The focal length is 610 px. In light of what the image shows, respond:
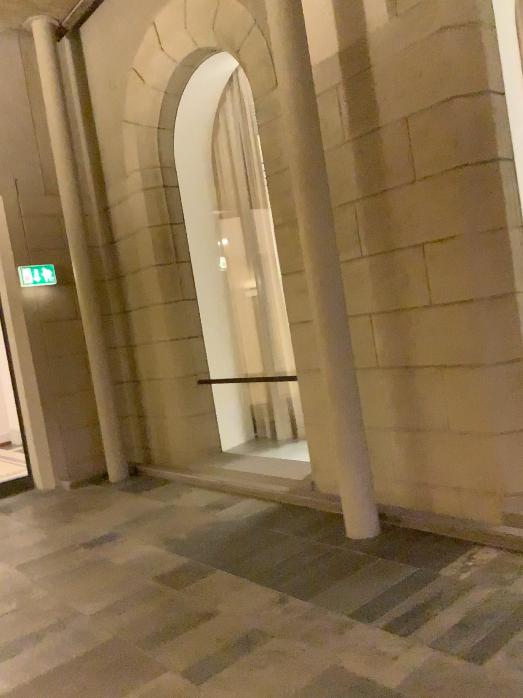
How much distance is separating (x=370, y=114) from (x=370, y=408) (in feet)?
6.52

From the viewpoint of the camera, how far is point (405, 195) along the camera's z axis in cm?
389

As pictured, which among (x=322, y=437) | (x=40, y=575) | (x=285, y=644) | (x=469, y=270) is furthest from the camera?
(x=322, y=437)

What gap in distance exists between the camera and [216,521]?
14.9 ft

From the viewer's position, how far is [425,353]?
13.0ft

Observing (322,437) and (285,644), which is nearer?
(285,644)

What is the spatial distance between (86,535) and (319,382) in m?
2.12

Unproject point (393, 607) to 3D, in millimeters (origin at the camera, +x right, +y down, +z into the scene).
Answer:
(624, 1213, 2887)

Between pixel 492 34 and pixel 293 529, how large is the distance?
327 centimetres

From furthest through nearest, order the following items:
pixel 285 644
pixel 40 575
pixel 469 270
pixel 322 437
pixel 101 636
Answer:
1. pixel 322 437
2. pixel 40 575
3. pixel 469 270
4. pixel 101 636
5. pixel 285 644

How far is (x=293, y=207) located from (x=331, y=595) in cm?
269

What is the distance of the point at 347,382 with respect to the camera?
3.72m

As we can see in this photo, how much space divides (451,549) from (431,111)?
100 inches

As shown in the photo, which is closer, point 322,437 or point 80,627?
point 80,627

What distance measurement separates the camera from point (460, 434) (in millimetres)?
3856

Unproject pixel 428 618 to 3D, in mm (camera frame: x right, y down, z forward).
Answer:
(745, 1200, 2734)

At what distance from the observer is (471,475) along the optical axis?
383 cm

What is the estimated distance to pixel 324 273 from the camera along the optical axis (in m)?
3.74

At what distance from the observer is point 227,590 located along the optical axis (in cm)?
335

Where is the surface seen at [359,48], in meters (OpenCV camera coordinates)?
(0.64, -1.94, 3.97)

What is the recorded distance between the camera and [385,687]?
7.63ft

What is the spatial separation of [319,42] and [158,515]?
3.68 metres

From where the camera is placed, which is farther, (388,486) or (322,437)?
(322,437)
